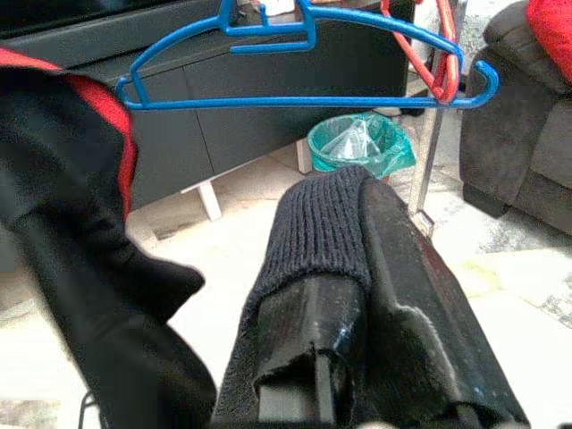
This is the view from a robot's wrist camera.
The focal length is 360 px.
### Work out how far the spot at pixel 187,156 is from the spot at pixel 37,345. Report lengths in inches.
Around 24.0in

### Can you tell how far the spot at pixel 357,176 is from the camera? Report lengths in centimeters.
Around 8.2cm

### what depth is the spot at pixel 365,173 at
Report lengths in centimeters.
Around 8.5cm

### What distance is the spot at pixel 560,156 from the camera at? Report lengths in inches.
Around 31.3in

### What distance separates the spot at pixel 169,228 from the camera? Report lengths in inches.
Around 46.1in

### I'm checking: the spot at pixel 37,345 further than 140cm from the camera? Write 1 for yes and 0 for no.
0

